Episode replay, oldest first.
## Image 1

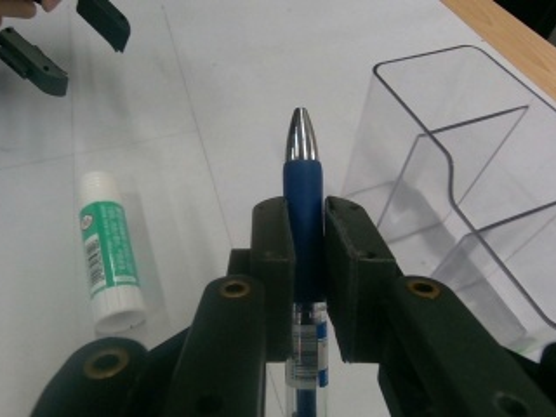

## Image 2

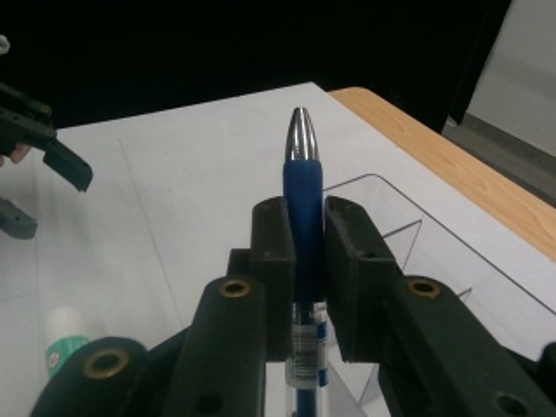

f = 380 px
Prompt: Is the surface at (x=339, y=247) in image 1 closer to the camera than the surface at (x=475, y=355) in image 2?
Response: Nope

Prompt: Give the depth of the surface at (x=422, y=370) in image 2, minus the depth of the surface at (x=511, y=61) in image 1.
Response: -32.7 cm

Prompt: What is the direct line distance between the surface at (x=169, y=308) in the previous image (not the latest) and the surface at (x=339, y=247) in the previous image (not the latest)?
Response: 15.1 cm

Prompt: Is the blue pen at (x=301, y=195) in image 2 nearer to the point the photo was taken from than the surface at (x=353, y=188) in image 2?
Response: Yep

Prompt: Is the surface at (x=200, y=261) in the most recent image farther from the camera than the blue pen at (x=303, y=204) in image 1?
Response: Yep

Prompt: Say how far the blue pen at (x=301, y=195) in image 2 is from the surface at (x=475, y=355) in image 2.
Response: 5.2 cm

